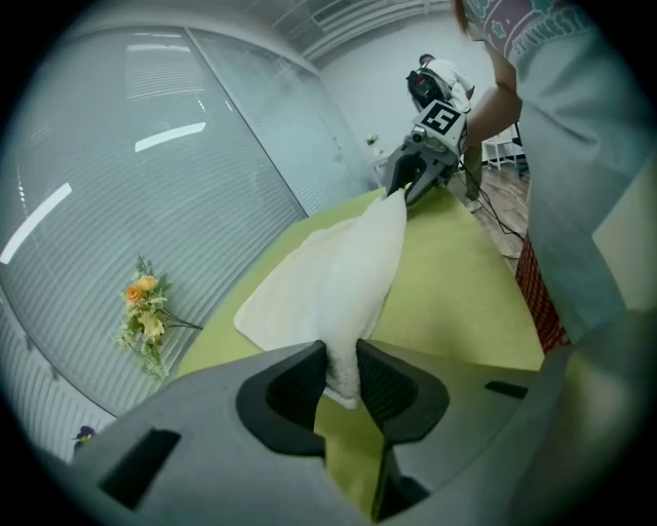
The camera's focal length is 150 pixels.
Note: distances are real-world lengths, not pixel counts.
The direct distance between the point at <345, 135> and the point at <468, 328> works out to 93.1 inches.
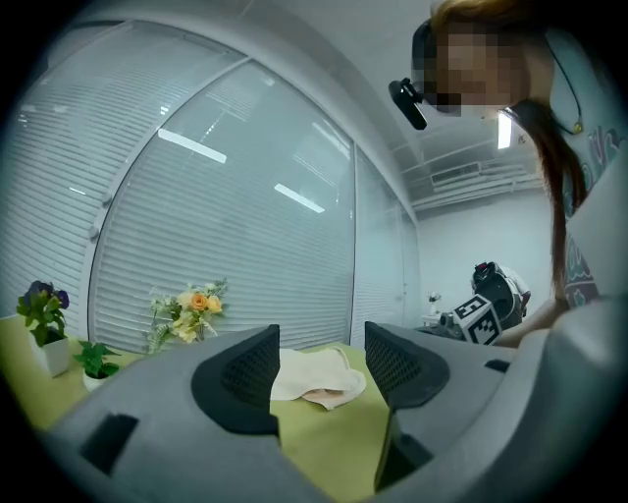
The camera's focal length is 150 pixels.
The direct distance between the point at <199, 133> and the point at <402, 330> works out to 28.9 inches.
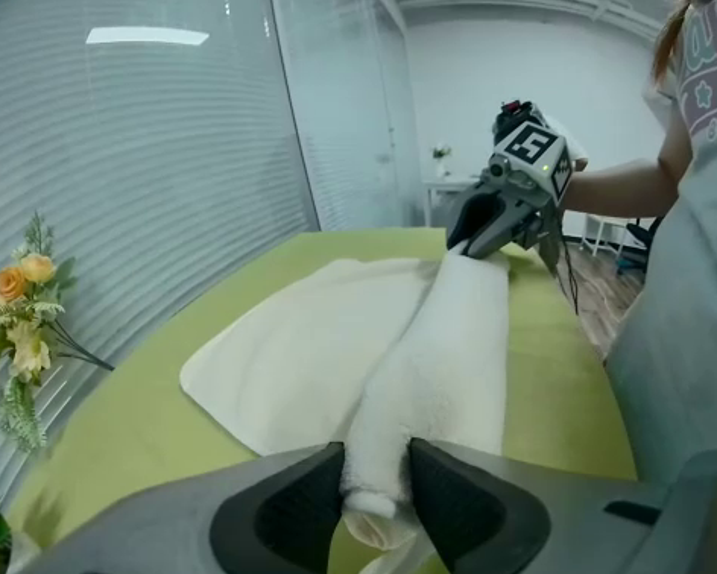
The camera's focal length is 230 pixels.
The direct distance between the point at <224, 407> and the point at <375, 512> works out to 6.3 inches.
